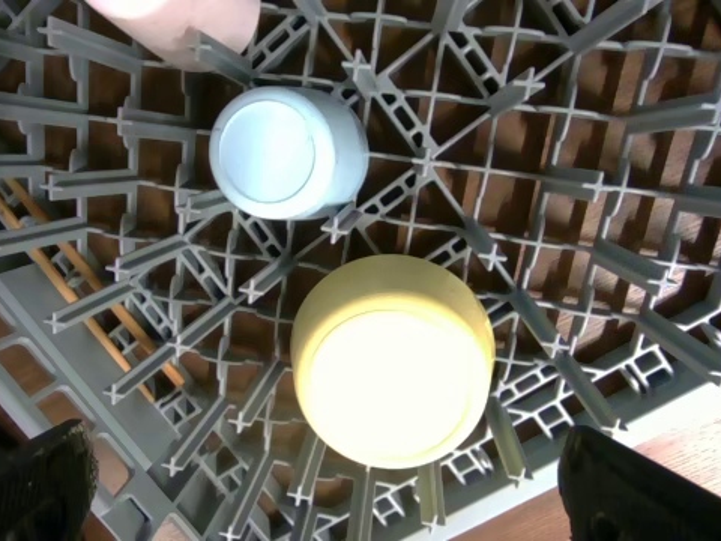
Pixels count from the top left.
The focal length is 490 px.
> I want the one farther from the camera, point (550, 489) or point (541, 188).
Point (550, 489).
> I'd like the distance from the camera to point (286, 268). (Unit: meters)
~0.296 m.
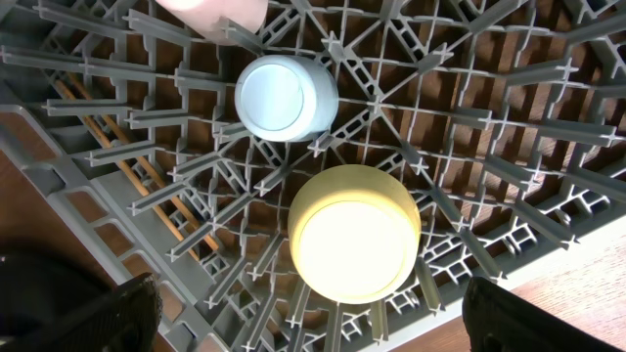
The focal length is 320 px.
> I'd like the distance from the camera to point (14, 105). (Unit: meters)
~0.293 m.
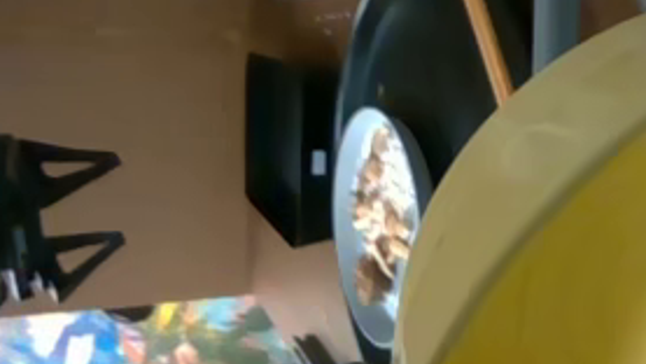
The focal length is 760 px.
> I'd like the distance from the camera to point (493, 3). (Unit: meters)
~0.446 m.
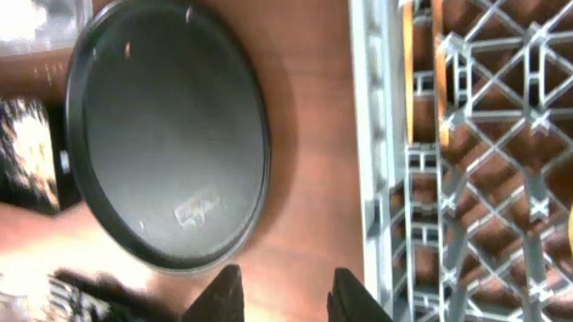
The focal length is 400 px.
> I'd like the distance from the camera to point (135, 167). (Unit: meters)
~0.552 m.
